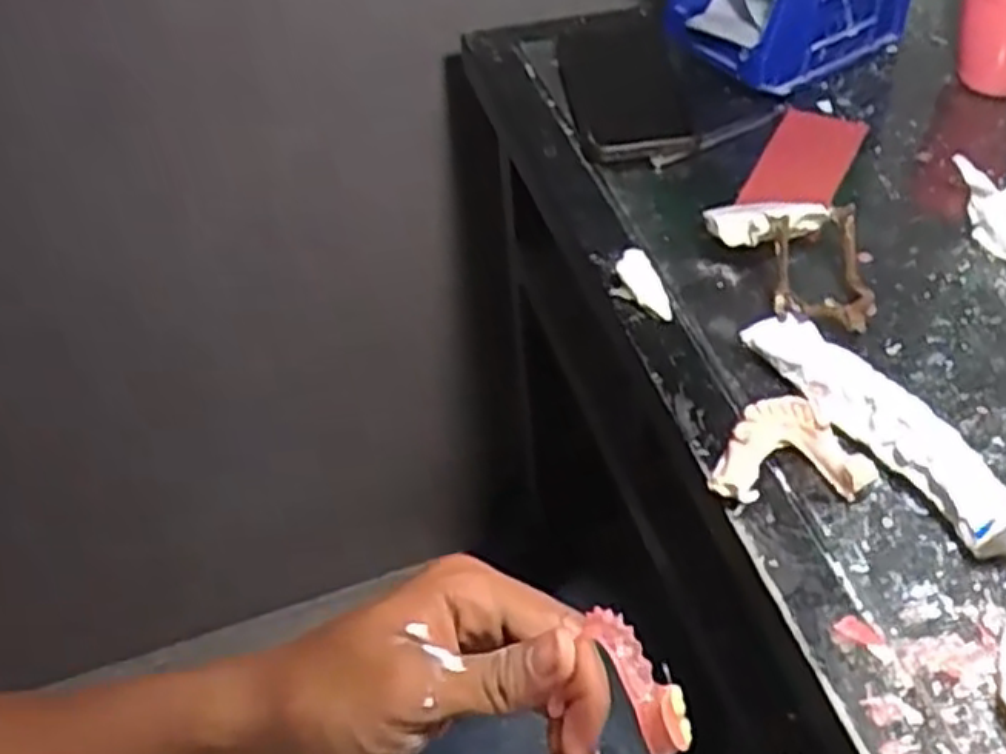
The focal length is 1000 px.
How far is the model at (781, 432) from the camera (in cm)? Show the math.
Edges: (707, 480), (879, 475)
True span ~ 8.3 cm
Span in the image = sqrt((879 - 707)**2 + (480 - 475)**2) = 172 px
Depth = focal length * true span / span in the image = 1000 * 8.3 / 172 = 48.3 cm
